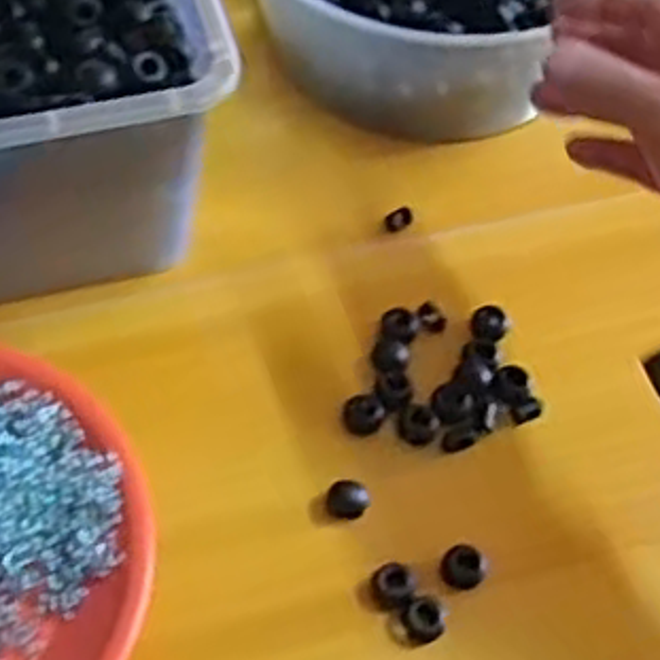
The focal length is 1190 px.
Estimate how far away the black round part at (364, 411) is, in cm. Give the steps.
Endpoints: (341, 414), (387, 414)
Actual span ≈ 2.1 cm
Span in pixels = 387 - 341 = 46 px
Distance from the camera = focal length · actual span / span in pixels = 1190 · 2.1 / 46 = 54.3 cm
